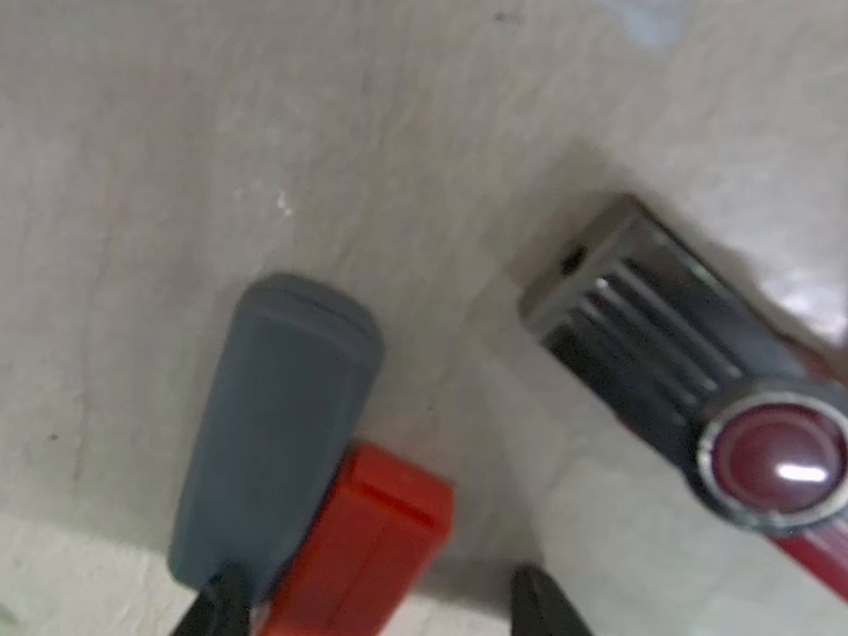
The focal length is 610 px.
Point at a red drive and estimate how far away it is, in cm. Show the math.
Position in the image: (380, 529)
Edges: (290, 565), (390, 618)
Size in the image = √((390 − 290)² + (618 − 565)²) = 113 px
Physical size ≈ 1.5 cm
Depth = focal length × physical size / size in the image = 610 × 1.5 / 113 = 8.1 cm
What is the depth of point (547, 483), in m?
0.08
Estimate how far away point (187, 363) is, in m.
0.08
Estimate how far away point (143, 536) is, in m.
0.10
